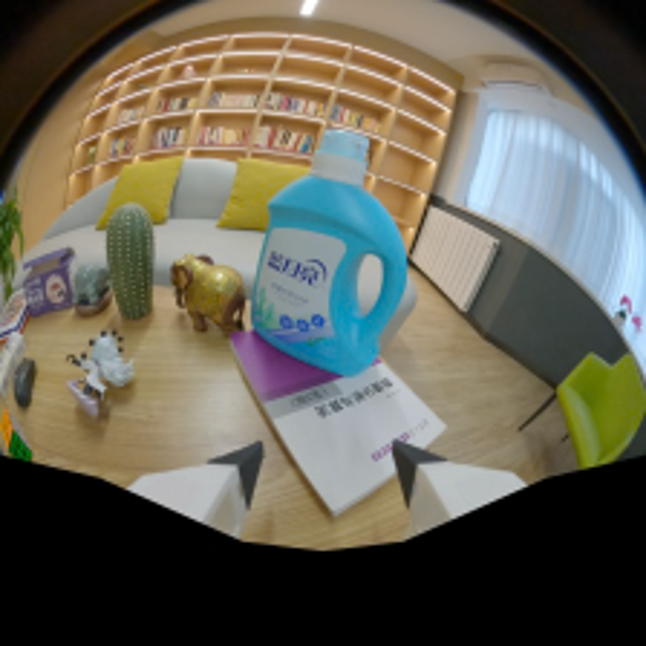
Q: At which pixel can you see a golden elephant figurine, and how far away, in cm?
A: 211,292, 30.9 centimetres
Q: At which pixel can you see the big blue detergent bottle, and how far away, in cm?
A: 324,272, 25.8 centimetres
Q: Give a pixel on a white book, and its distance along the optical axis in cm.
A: 353,428, 26.0 centimetres
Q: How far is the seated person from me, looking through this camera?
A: Not in this picture.
